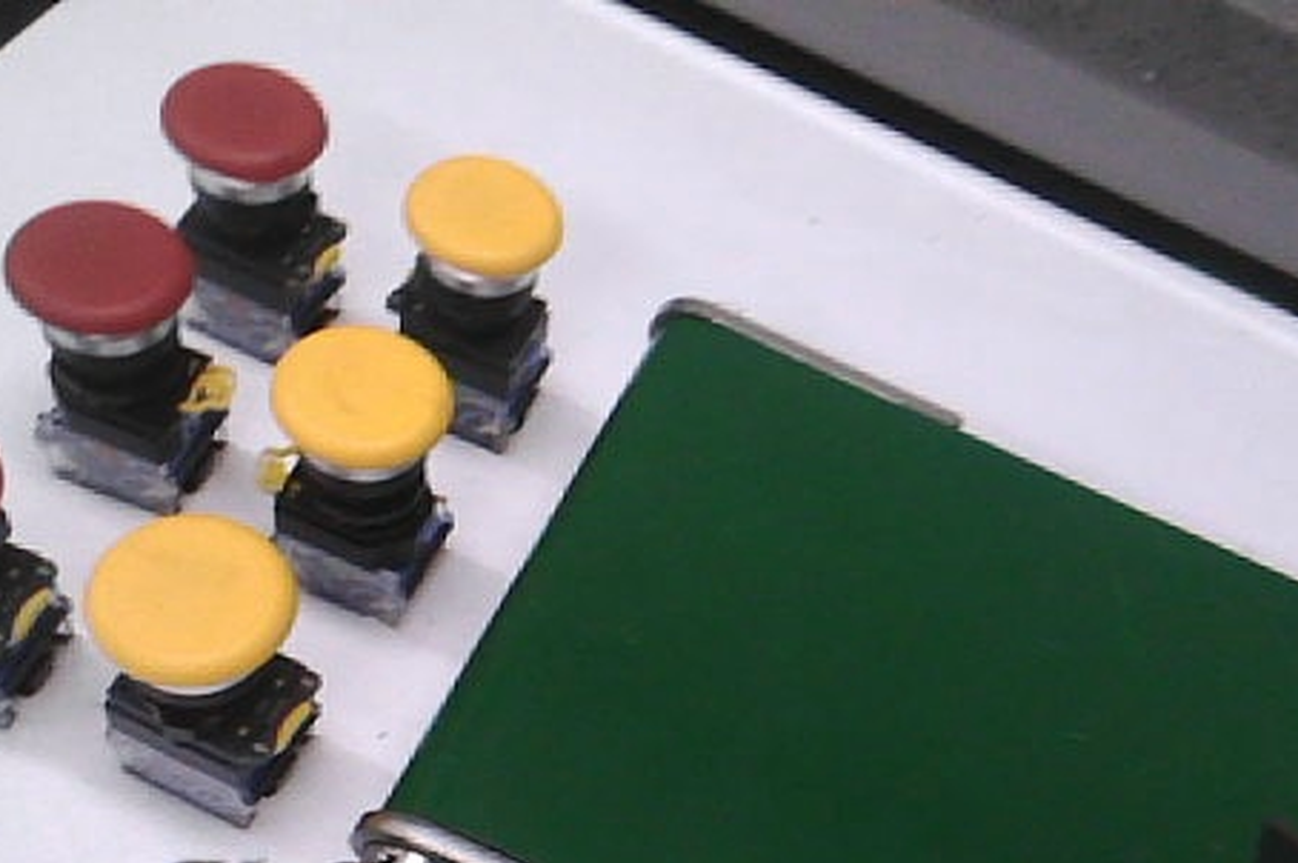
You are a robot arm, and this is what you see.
### Turn the image a quarter turn counterclockwise. Which of the red button at pixel (92, 264) or the yellow button at pixel (195, 598) would then be further left?
the red button

### Drag the red button at pixel (92, 264) horizontally toward the nearest side edge of the frame. Which of its sides is at the back, left or right?
right

